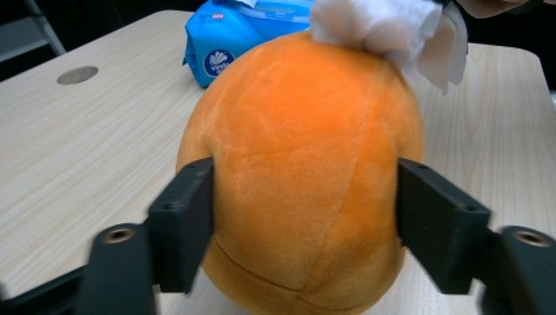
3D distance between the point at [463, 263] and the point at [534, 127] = 254 mm
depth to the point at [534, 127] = 244 mm
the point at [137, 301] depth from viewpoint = 47 mm
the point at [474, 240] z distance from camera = 66 mm
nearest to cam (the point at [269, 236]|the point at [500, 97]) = the point at [269, 236]
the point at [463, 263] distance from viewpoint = 68 mm
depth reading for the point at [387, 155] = 84 mm
